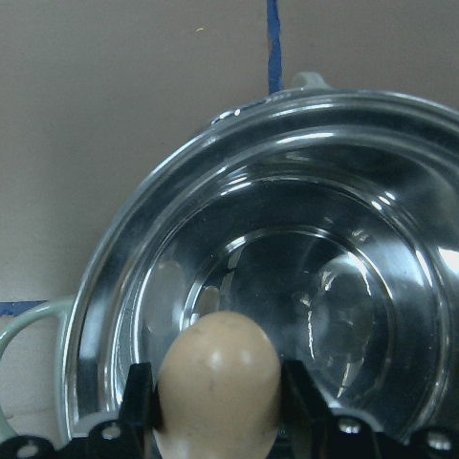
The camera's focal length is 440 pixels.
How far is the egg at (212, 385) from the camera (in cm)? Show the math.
Physical size ≈ 3.9 cm
Endpoints: (158, 385), (279, 385)
Apparent size = 279 − 158 = 121 px
Distance from the camera = focal length × physical size ÷ apparent size = 440 × 3.9 ÷ 121 = 14.2 cm
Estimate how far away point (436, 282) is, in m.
0.242
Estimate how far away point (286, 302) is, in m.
0.264
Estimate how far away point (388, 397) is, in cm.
25.2
